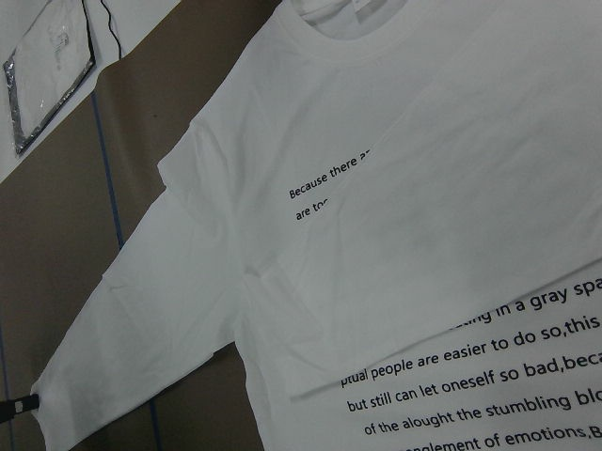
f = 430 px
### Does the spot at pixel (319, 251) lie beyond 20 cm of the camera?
Yes

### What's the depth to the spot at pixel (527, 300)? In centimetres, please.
31

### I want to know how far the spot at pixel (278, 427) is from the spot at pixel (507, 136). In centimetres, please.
33

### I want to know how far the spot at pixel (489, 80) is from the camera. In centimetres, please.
33

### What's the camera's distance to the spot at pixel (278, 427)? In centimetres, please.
43

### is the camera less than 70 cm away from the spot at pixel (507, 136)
Yes

